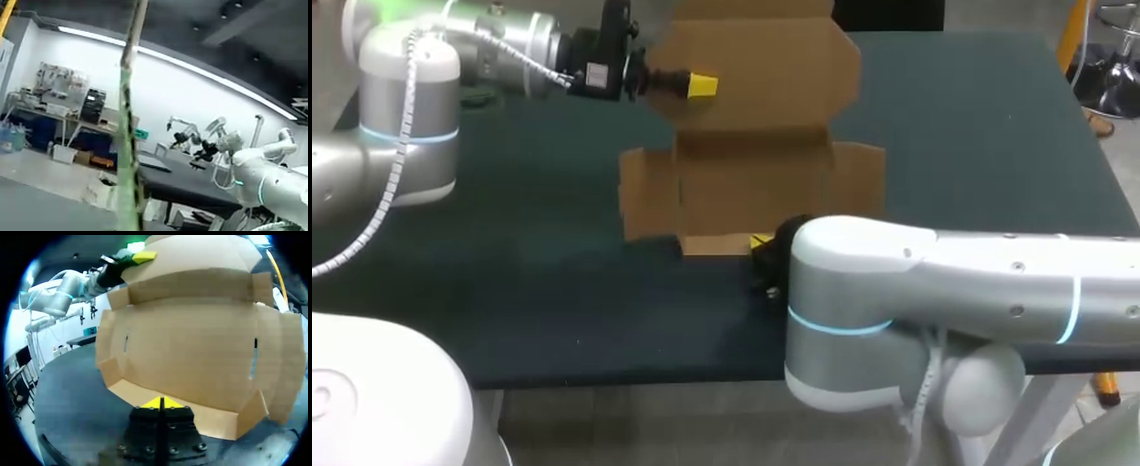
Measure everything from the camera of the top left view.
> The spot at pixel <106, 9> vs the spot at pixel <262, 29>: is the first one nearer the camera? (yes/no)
no
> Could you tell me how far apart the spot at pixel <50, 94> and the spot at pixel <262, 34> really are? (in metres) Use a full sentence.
As the crow flies, the spot at pixel <50, 94> to the spot at pixel <262, 34> is 4.29 meters.
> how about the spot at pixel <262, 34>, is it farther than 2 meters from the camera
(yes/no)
yes
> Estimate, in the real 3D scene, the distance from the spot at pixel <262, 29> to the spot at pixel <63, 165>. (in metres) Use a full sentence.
The actual distance between the spot at pixel <262, 29> and the spot at pixel <63, 165> is close to 4.14 meters.
